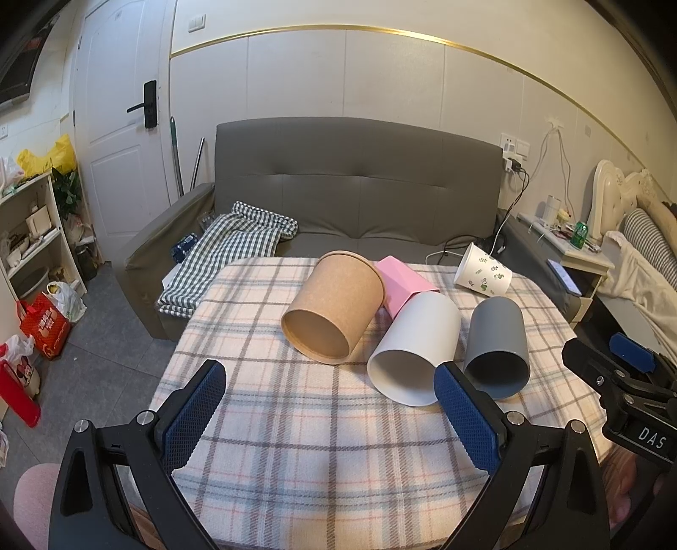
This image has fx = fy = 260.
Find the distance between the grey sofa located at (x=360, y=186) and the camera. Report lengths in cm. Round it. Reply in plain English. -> From the viewpoint of this photo, the grey sofa located at (x=360, y=186) is 88 cm away.
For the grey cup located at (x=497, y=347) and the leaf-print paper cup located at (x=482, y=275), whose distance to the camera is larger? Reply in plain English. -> Between the grey cup located at (x=497, y=347) and the leaf-print paper cup located at (x=482, y=275), the more distant from the lens is the leaf-print paper cup.
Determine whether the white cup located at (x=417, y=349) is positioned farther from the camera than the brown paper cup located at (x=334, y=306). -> no
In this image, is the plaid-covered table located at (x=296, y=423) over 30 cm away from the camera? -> no
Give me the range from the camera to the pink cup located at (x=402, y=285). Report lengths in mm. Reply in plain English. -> The camera sees the pink cup located at (x=402, y=285) at a depth of 275 mm.
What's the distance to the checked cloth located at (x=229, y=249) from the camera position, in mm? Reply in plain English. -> The distance from the camera to the checked cloth located at (x=229, y=249) is 738 mm.
